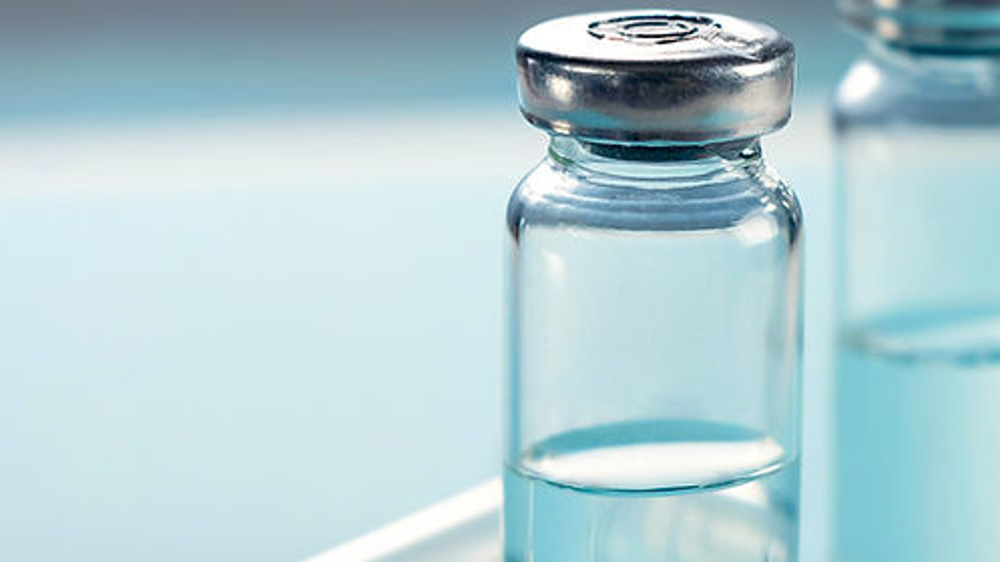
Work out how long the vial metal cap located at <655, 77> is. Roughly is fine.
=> I'd say 2cm.
